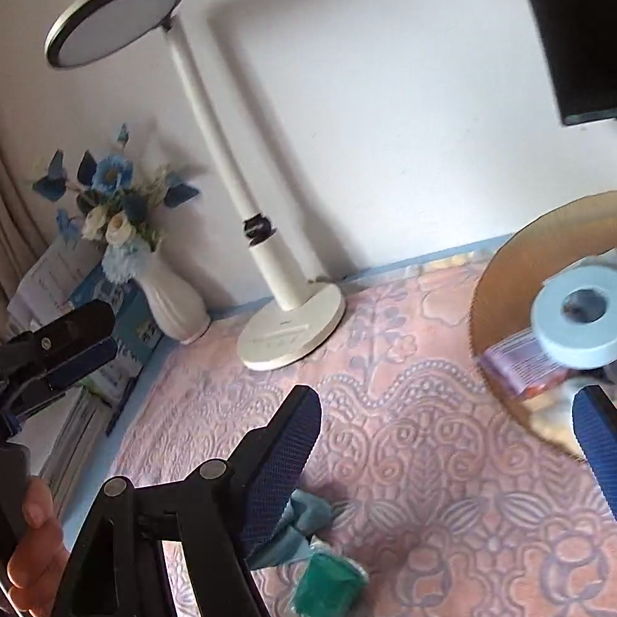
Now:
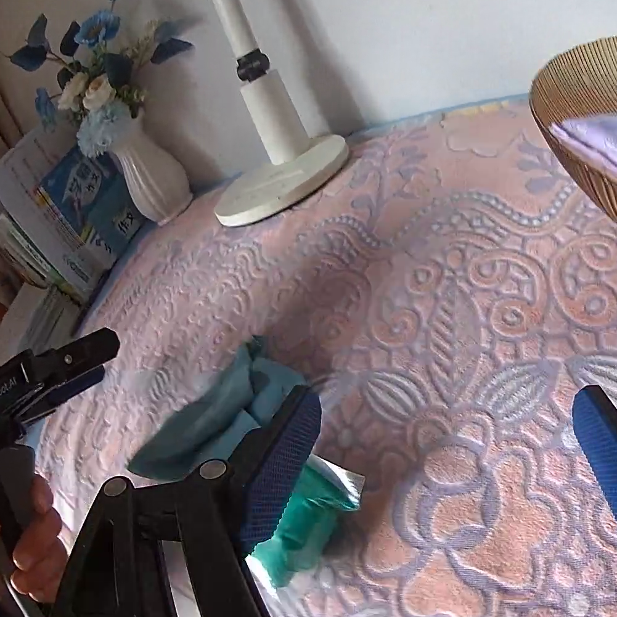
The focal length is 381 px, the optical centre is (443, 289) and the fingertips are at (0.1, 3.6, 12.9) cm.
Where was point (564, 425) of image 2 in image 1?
[490, 536]
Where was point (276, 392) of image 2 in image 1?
[311, 514]
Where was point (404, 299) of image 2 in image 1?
[392, 450]
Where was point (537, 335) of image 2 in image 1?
[477, 478]
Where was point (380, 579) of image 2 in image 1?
out of view
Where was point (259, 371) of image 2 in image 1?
[297, 500]
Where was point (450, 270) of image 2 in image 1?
[422, 429]
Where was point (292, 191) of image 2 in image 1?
[302, 347]
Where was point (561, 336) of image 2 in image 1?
[492, 480]
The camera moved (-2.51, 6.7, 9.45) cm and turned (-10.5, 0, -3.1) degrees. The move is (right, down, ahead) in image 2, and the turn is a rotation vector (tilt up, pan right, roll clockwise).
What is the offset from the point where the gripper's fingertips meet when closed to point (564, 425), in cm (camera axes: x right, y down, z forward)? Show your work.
Match in image 1: (490, 536)
Lens distortion: noticeable, but triangulation still works here
With the camera's turn undone = (490, 536) rotated by (10.5, 0, 3.1) degrees = (475, 448)
Shift in x = 475 − 564 = -89 px
Pixels from centre = 475 − 443 = 32 px
Depth = (focal length × move right − pixels from centre × move ahead) ÷ shift = (381 × (-2.51) − 32 × 9.45) ÷ (-89) = (-956.31 − 302.4) ÷ (-89) = -1258.71 ÷ (-89) = 14.1 cm
Right of the camera ≈ 4.9 cm
Down from the camera ≈ 5.5 cm
Offset = (right, down, depth) − fingertips = (4.9, 5.5, 14.1) − (0.1, 3.6, 12.9) = (4.8, 1.9, 1.2) cm
Between the fingers? no
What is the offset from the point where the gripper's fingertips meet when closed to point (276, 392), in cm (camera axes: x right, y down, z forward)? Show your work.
Match in image 1: (311, 514)
Lens distortion: too large to triangulate
Estimated depth ≈ 17.2 cm
Right of the camera ≈ -8.3 cm
Down from the camera ≈ 5.1 cm
Offset = (right, down, depth) − fingertips = (-8.3, 5.1, 17.2) − (0.1, 3.6, 12.9) = (-8.4, 1.5, 4.3) cm
Between the fingers? no
